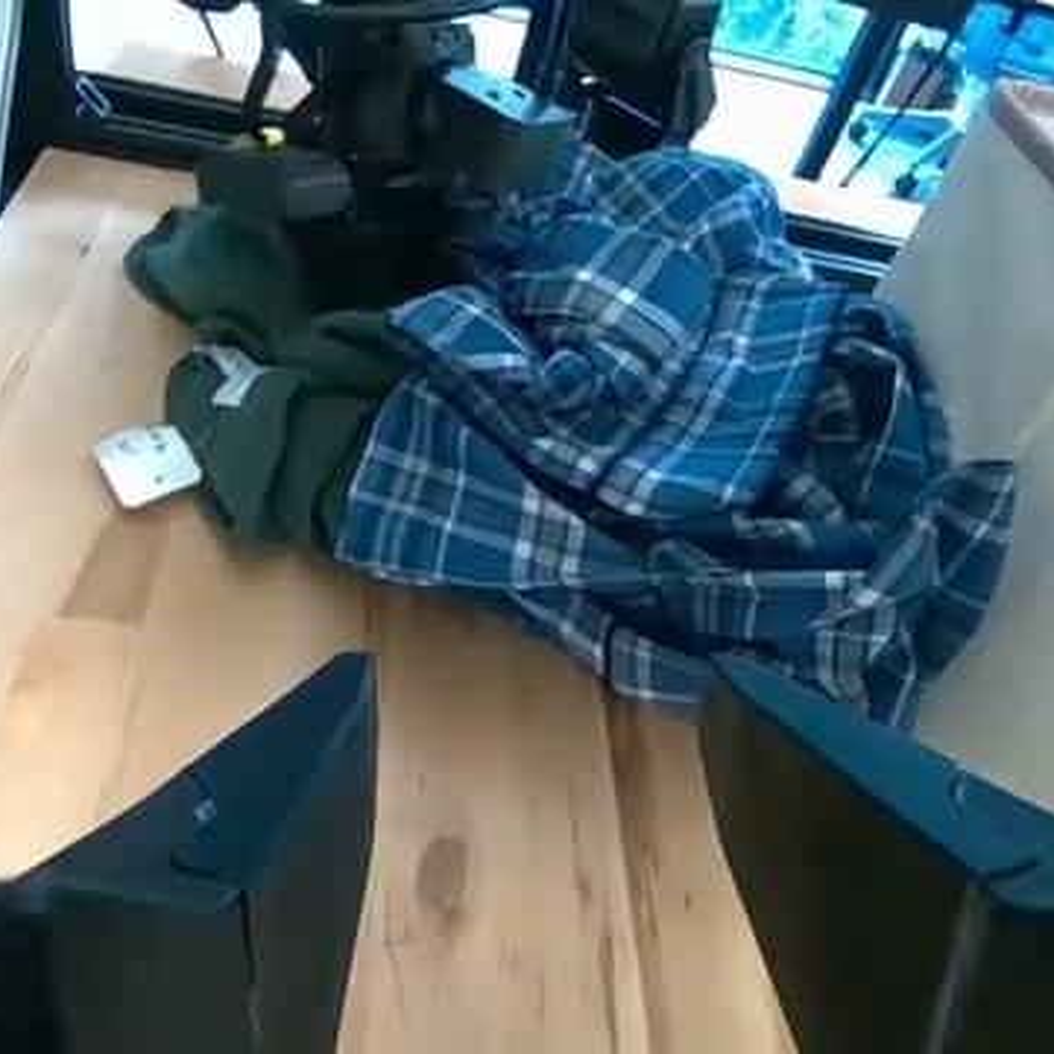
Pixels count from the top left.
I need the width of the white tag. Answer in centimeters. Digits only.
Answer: 3.8
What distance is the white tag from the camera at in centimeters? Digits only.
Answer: 42.4
